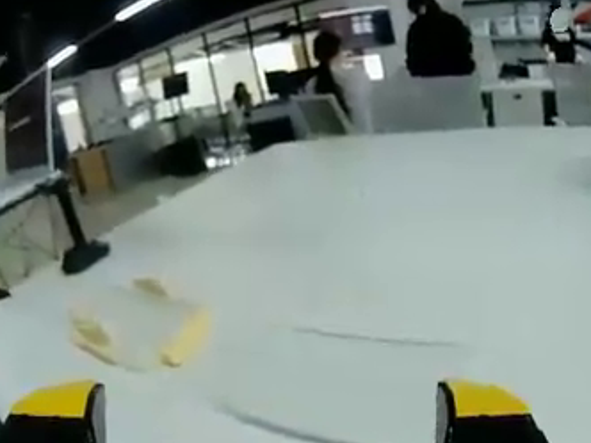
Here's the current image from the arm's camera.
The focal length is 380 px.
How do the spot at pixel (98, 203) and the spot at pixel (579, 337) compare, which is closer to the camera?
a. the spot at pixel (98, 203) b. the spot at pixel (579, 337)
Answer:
b
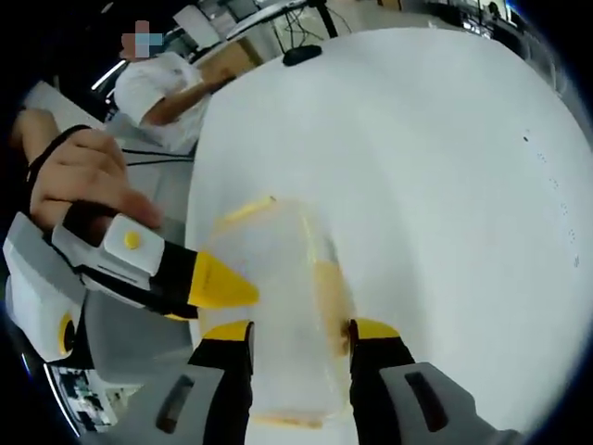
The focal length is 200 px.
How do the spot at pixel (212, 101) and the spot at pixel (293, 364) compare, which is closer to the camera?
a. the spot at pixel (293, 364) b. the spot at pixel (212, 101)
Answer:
a
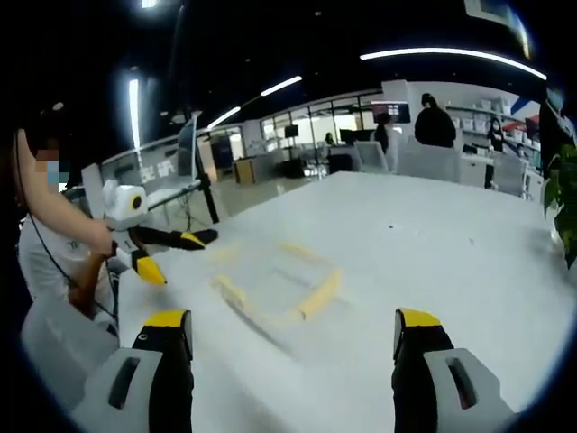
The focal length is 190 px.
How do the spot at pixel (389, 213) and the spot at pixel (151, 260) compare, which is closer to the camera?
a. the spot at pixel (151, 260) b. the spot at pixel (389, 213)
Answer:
a
